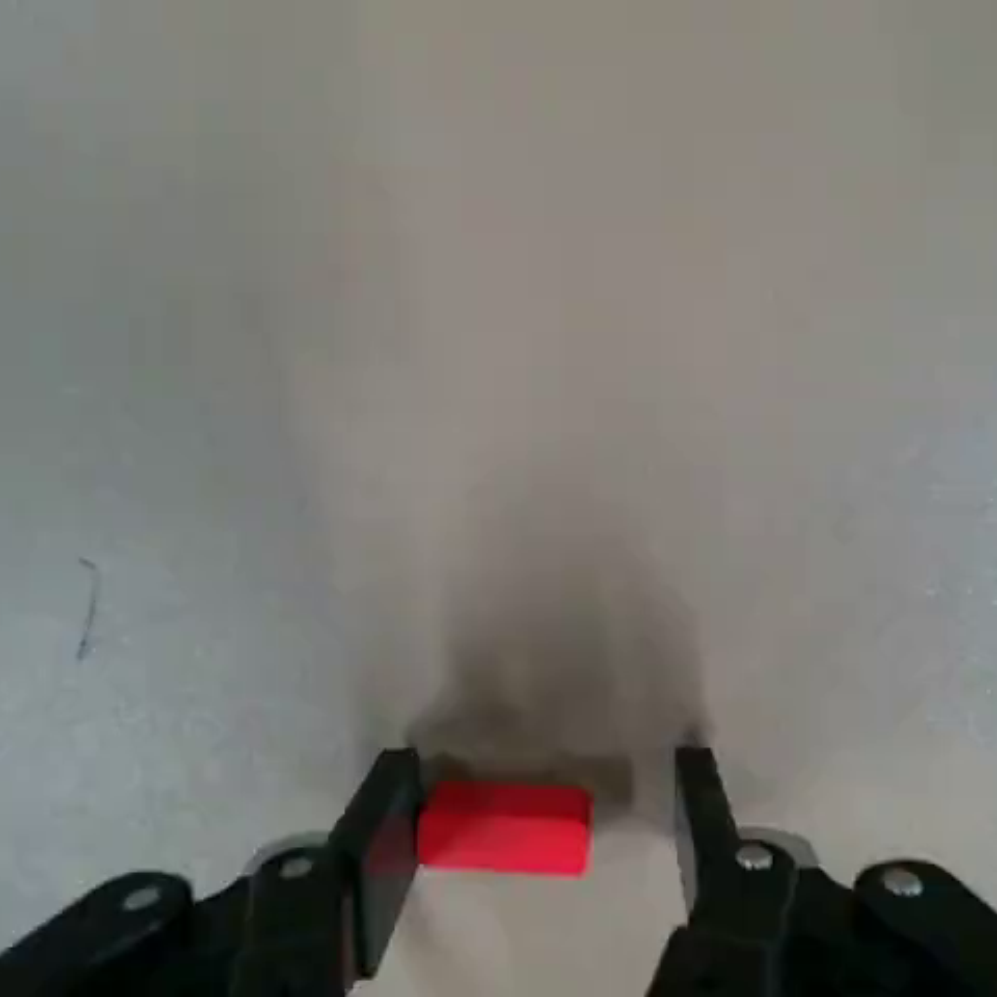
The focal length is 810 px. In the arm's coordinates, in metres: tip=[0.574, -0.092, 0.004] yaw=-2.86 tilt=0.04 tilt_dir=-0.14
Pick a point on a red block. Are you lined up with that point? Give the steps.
Red block: pixel (476, 825)
Spot straight below the gripper: (552, 783)
Gap right in the picture ≈ -0.013 m
Gap up in the picture ≈ -0.005 m
Picture right, in the arm's axes = (cos(yaw), sin(yaw)) = (cos(-2.86), sin(-2.86)) = (-0.961, -0.278)
Picture up, in the arm's axes = (-sin(yaw), cos(yaw)) = (0.278, -0.961)
Move = gap right × picture right + gap up × picture up = -0.013 × (-0.961, -0.278) + (-0.005) × (0.278, -0.961) = (0.011, 0.008) m
New position = tip + move = (0.574, -0.092) + (0.011, 0.008) = (0.585, -0.084) m
Distance to move = √(0.011² + 0.008²) = 0.014 m
Lined up (within 0.02 m)? 0.014 < 0.02, so yes
